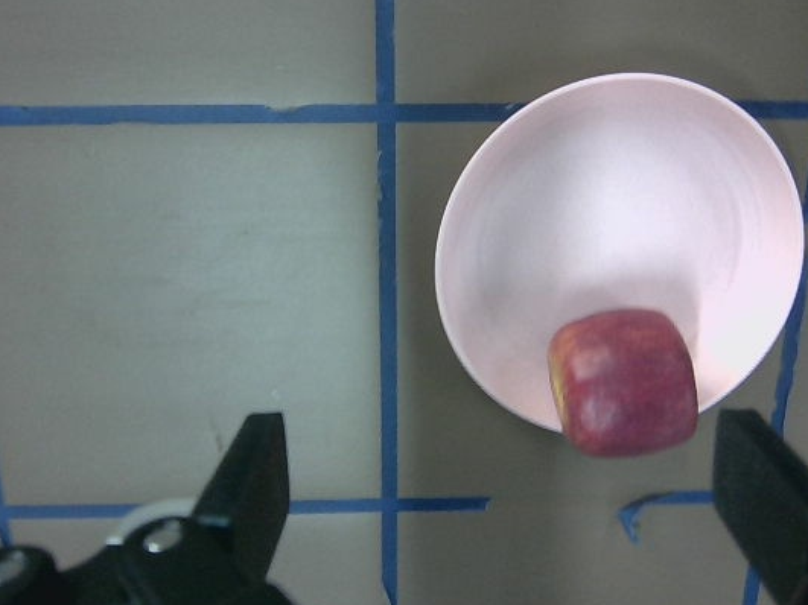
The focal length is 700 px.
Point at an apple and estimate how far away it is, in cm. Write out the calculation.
Pixel: (623, 376)
Opposite edges: (611, 310), (635, 454)
Size in pixels = √((635 − 611)² + (454 − 310)²) = 146 px
Physical size ≈ 7.5 cm
Depth = focal length × physical size / size in pixels = 700 × 7.5 / 146 = 36.0 cm
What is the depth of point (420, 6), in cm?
35.1
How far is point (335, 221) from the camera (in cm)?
37.8
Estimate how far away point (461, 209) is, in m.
0.357
